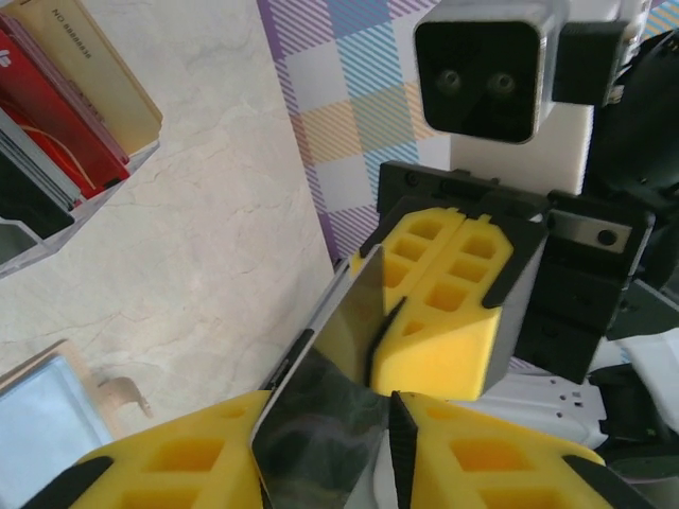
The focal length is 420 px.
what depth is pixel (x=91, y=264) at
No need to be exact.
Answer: 11 inches.
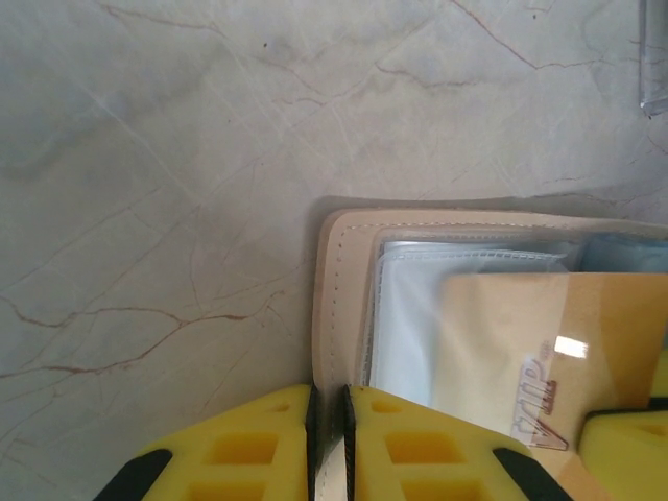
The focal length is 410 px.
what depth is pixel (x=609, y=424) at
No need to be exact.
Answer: 4 inches.
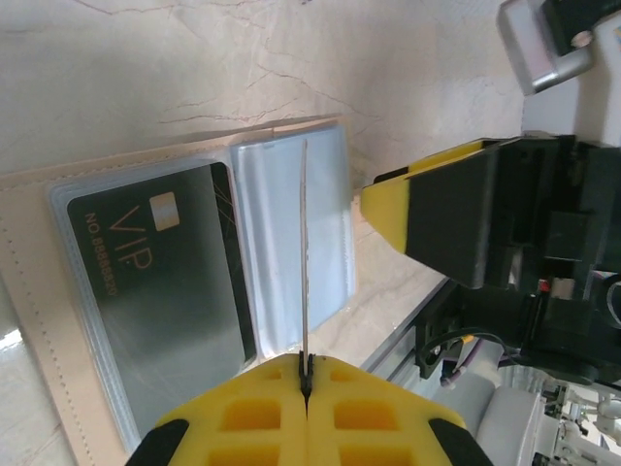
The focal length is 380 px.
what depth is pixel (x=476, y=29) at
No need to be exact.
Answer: 13 inches.
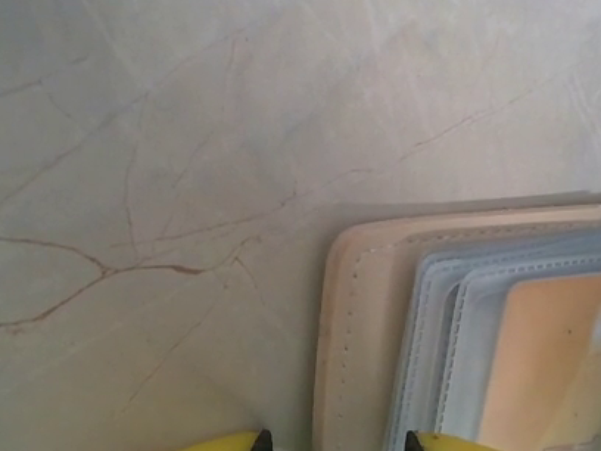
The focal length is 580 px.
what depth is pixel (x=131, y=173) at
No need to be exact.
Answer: 3 inches.
